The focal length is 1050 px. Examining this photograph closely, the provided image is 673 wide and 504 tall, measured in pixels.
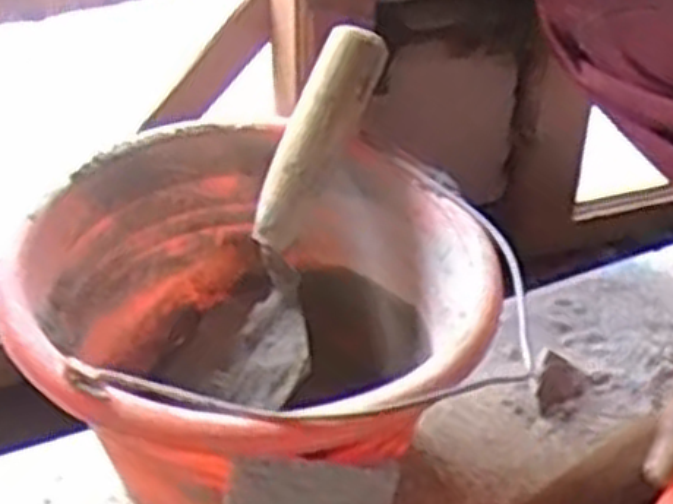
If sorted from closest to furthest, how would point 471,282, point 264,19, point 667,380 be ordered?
point 471,282 → point 667,380 → point 264,19

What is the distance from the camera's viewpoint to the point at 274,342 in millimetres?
612

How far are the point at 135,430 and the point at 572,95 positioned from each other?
1.541 feet

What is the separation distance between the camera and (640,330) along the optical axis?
0.71 metres

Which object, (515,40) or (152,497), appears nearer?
(152,497)

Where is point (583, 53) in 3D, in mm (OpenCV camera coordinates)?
(143, -116, 614)

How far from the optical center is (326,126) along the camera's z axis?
0.58 meters

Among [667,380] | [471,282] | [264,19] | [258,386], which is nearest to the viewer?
[471,282]

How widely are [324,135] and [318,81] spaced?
0.03 m

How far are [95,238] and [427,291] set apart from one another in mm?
192

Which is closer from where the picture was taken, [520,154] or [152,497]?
[152,497]

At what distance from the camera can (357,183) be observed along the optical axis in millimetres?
604

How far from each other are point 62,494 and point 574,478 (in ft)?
0.95

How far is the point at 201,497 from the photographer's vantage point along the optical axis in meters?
0.51

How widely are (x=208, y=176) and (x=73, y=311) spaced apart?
0.12 meters

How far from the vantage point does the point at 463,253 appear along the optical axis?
546mm

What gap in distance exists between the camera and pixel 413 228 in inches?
23.28

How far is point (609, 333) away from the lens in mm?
711

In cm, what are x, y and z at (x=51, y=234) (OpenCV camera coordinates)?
(-15.4, -1.0, 56.4)

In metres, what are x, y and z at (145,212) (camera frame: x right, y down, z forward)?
(-0.114, -0.024, 0.627)

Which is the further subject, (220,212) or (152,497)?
(220,212)

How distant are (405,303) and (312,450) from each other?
181 mm

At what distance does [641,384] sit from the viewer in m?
0.68
